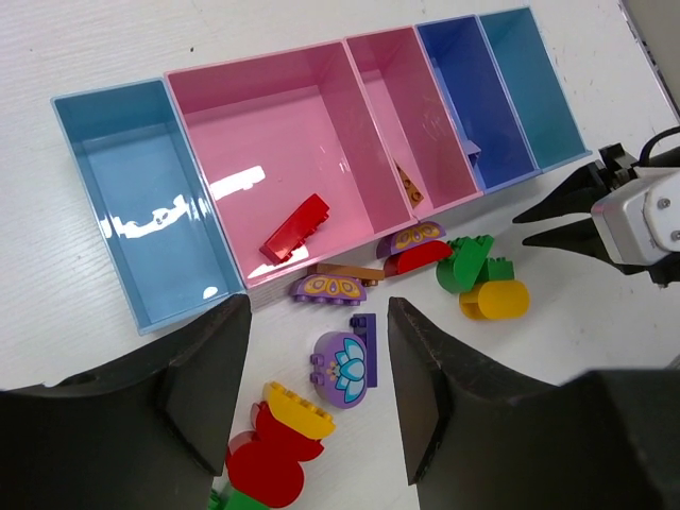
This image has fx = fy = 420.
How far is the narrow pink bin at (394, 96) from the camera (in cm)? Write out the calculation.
Actual size ≈ 17.2 cm
Edges: (379, 32), (449, 206)
Size in the image = sqrt((449 - 379)^2 + (206 - 32)^2) = 188 px
Distance = focal length * actual size / size in the image = 420 * 17.2 / 188 = 38.4 cm
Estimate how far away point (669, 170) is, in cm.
24.0
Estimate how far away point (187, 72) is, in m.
0.308
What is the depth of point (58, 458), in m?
0.054
